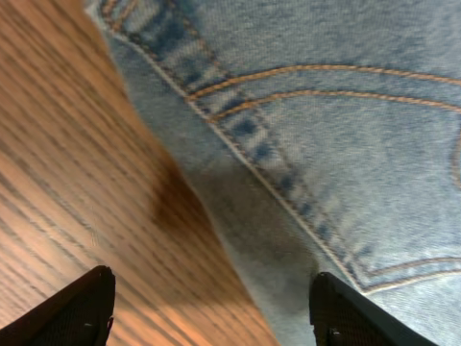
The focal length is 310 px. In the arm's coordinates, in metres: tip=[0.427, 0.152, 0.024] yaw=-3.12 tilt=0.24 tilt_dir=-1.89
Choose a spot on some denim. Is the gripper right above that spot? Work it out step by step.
Denim: at (327, 107)
Where the gripper would land: (206, 241)
Error right in the picture ≈ 0.044 m
Error up in the picture ≈ 0.052 m
Picture right, in the arm's axes = (cos(yaw), sin(yaw)) = (cos(-3.12), sin(-3.12)) = (-1.000, -0.022)
Picture up, in the arm's axes = (-sin(yaw), cos(yaw)) = (0.022, -1.000)
Move = error right × picture right + error up × picture up = 0.044 × (-1.000, -0.022) + 0.052 × (0.022, -1.000) = (-0.043, -0.053) m
Target = tip + move = (0.427, 0.152) + (-0.043, -0.053) = (0.384, 0.099) m
Length of the move = √((-0.043)² + (-0.053)²) = 0.068 m
Lined up (within 0.02 m)? 0.068 ≥ 0.02, so no
